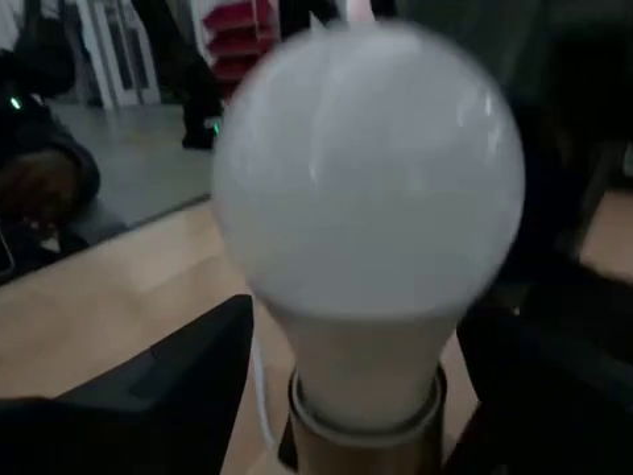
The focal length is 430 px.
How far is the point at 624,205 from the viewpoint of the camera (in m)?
0.404

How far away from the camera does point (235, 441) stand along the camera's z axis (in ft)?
0.616

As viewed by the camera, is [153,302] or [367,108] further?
[153,302]

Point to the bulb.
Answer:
(368, 185)

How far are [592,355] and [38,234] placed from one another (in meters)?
0.425

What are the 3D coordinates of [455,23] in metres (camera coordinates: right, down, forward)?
(0.039, -0.060, 0.121)

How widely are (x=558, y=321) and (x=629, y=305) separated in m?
0.018

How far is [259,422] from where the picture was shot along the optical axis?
0.196 metres

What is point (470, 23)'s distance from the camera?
0.119m

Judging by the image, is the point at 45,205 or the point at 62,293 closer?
the point at 62,293

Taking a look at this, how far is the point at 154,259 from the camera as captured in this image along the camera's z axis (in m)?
0.364

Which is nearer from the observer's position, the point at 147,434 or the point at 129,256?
the point at 147,434

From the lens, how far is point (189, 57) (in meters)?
0.725

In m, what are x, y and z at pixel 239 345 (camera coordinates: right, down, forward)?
(-0.017, 0.024, 0.095)

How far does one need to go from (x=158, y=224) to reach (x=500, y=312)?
1.306 feet

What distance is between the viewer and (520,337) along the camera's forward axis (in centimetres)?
8.2

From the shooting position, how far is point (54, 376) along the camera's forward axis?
0.768 ft

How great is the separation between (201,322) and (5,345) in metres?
0.248
